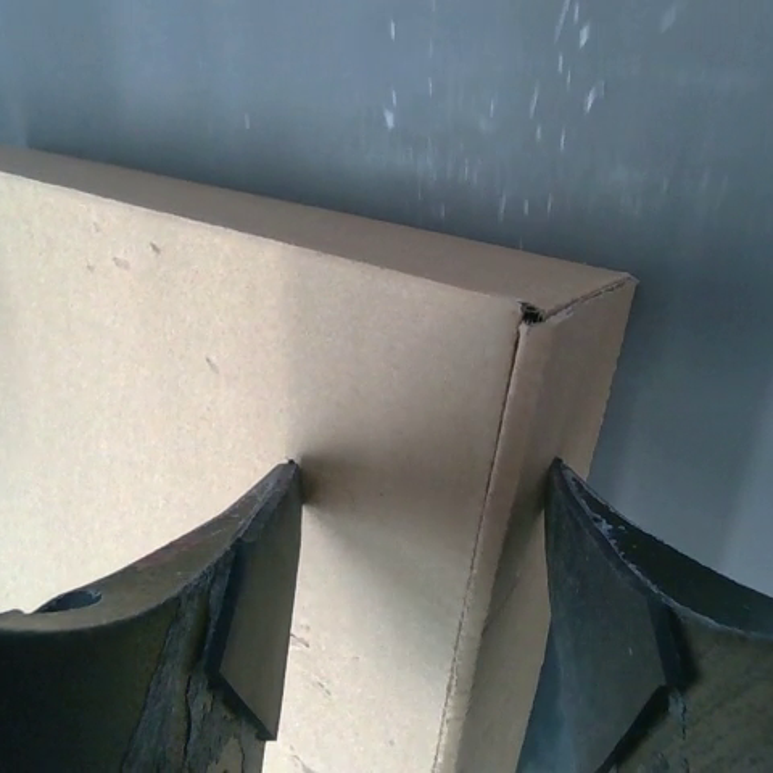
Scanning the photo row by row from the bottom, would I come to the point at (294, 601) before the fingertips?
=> yes
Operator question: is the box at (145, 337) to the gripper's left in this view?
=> yes
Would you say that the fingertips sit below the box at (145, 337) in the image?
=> yes
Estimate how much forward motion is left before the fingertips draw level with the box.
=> 3.4 cm
